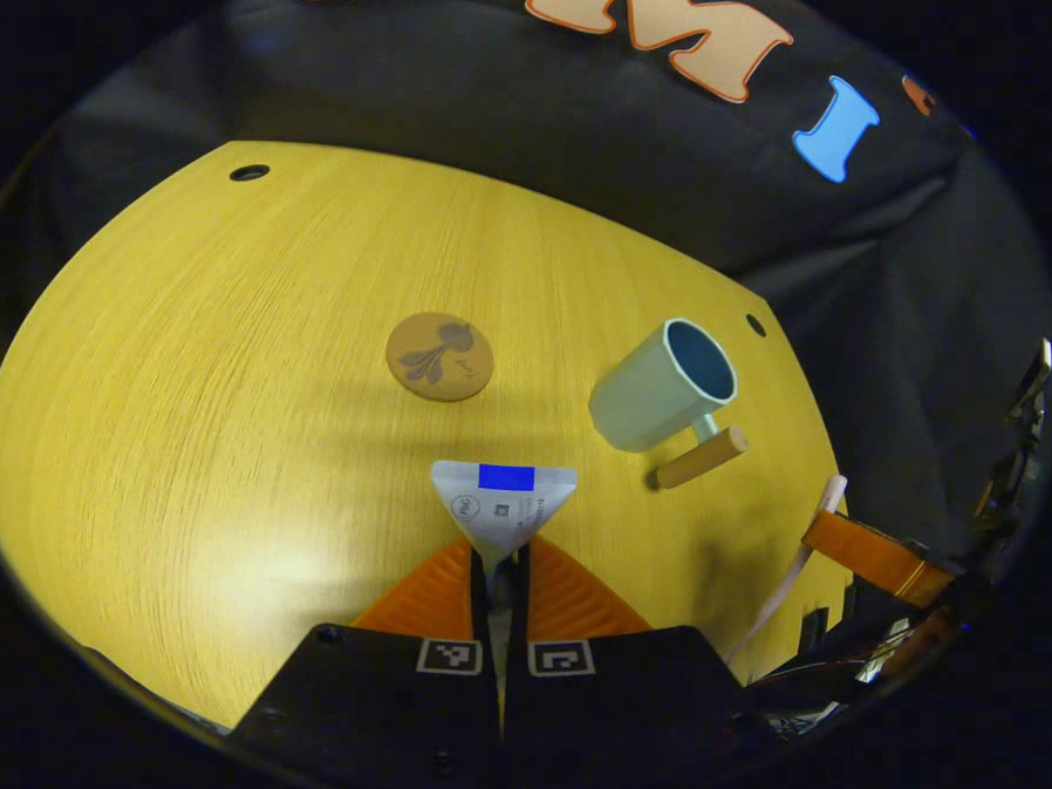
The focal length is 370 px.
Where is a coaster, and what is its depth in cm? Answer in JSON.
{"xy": [437, 344], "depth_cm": 28.2}
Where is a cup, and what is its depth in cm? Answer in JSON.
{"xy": [661, 394], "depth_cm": 22.7}
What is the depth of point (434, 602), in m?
0.091
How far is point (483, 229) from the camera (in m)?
0.401
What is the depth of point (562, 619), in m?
0.083
